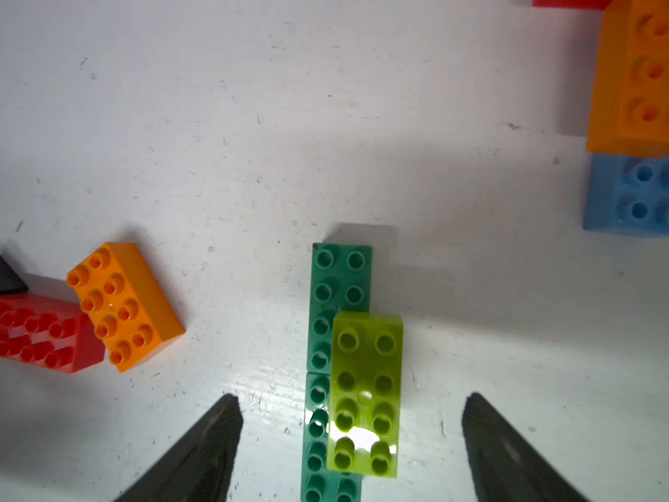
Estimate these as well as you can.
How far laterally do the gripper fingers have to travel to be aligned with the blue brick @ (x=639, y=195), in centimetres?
My estimate is 13.4 cm right.

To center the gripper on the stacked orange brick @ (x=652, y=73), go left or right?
Pretty sure it's right.

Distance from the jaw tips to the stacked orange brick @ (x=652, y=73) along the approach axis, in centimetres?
7.1 cm more.

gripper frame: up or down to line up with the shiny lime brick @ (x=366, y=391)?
The gripper should go down.

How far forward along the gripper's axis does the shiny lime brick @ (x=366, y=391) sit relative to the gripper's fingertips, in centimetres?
2.3 cm along the approach axis.

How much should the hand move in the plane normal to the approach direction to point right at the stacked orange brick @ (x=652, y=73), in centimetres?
You'd move 12.2 cm right and 9.6 cm up.

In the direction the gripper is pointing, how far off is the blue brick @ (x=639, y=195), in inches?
About 2.6 in along the axis.

